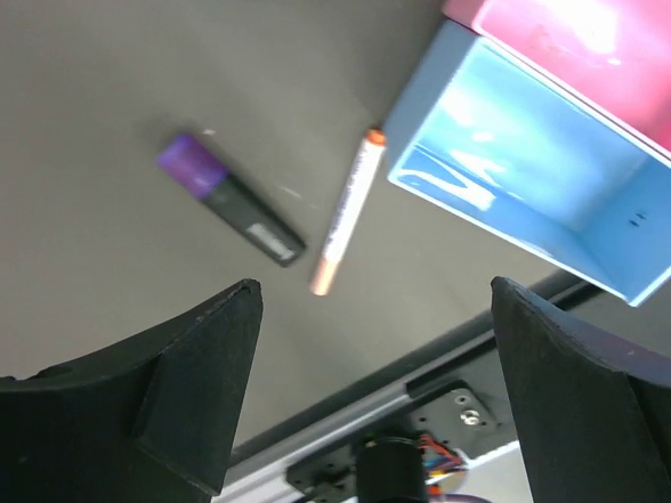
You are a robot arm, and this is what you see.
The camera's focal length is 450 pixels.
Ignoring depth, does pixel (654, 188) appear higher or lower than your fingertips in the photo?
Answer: Pixel (654, 188) is higher in the photo.
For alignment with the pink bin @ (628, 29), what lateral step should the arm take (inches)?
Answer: 5.6 in to the right, roughly.
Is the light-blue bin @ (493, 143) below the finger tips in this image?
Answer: No.
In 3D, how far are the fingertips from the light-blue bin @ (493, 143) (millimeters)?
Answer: Looks like 165 mm.
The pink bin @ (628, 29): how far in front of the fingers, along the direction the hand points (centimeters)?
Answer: The pink bin @ (628, 29): 16.7 cm.
